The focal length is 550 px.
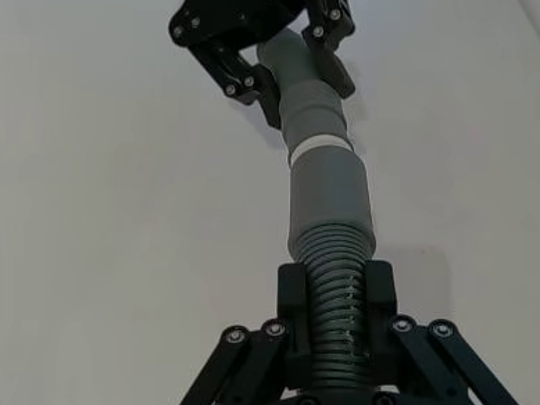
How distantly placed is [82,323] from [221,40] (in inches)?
6.03

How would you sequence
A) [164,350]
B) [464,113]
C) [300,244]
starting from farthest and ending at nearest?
[464,113] → [164,350] → [300,244]

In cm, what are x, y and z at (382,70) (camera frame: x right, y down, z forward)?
(8.3, -9.8, 39.7)

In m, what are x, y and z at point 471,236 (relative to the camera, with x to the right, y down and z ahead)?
(0.121, 0.021, 0.320)

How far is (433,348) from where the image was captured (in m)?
0.142

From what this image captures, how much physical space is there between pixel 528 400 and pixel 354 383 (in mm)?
173

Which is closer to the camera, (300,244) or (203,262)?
(300,244)

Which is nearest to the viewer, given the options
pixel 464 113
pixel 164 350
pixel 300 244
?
pixel 300 244

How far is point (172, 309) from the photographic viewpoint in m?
0.283

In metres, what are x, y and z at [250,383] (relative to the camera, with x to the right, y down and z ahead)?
(-0.005, 0.045, 0.136)

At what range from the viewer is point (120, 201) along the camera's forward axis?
317mm

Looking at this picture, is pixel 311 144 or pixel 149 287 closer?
pixel 311 144

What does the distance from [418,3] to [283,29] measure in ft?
0.776

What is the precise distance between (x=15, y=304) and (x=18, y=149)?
0.330 ft

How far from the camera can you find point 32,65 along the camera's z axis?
37.3 centimetres

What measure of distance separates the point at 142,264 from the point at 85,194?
0.057 metres

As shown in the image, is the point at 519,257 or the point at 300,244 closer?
the point at 300,244

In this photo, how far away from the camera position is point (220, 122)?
354 mm

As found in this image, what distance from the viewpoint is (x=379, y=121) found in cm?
36.8

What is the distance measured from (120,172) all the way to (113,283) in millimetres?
72

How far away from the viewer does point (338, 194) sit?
7.06 inches

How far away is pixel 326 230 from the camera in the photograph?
17.4 cm

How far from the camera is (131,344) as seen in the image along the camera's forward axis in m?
0.272
